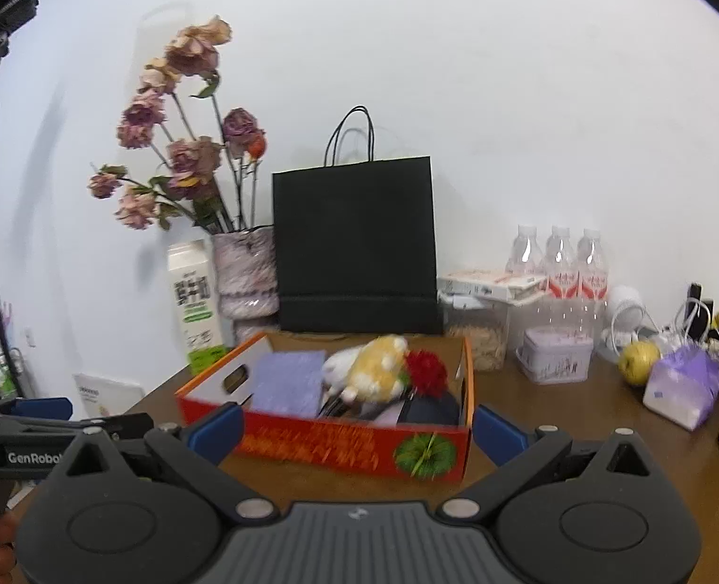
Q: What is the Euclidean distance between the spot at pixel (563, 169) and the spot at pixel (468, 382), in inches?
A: 16.8 in
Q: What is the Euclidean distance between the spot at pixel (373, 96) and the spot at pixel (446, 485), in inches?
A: 23.8 in
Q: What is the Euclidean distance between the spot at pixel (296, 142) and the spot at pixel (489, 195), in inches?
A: 14.3 in
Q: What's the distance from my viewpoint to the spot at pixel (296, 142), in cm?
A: 61.2 cm
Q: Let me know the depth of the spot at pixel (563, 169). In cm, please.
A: 51.5 cm
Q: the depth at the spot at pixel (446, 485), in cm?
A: 29.5 cm
